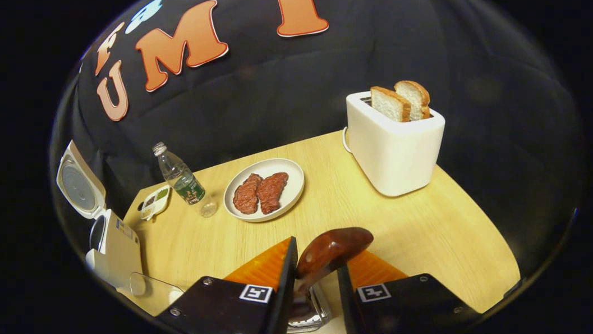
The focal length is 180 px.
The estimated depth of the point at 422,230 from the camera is 23.5cm.
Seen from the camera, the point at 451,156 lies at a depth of 60.8cm.
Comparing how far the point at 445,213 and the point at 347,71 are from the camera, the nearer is the point at 445,213.
